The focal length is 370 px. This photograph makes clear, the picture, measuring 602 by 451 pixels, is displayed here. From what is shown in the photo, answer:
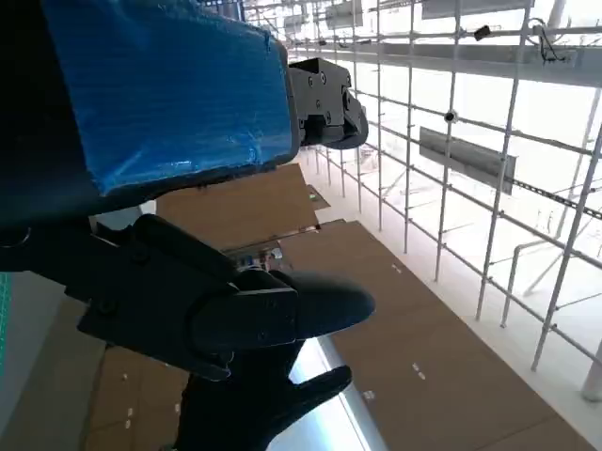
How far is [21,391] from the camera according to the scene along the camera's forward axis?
1.53 metres

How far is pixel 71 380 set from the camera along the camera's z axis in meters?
1.93

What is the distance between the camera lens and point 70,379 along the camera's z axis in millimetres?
1917

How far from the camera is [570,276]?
241.9 cm

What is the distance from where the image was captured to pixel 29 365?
1.63 m
